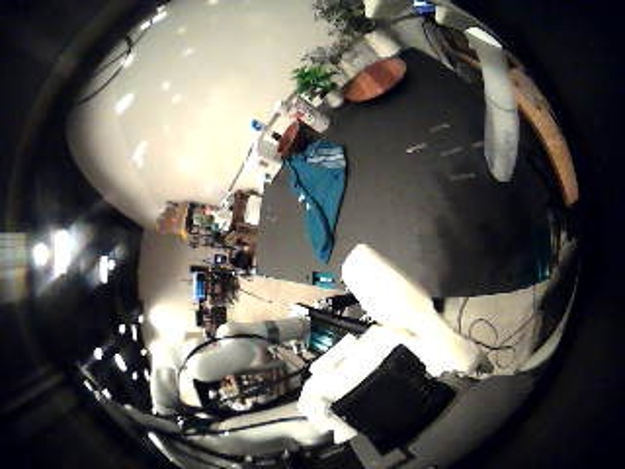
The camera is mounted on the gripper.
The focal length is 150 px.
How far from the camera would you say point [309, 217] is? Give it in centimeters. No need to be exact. 50 cm
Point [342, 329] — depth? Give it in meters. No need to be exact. 0.42 m
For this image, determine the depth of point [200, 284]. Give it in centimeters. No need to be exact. 339 cm
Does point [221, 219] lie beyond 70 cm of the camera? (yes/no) Yes
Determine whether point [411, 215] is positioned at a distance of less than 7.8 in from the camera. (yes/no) No
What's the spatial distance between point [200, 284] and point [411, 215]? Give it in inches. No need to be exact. 189 in
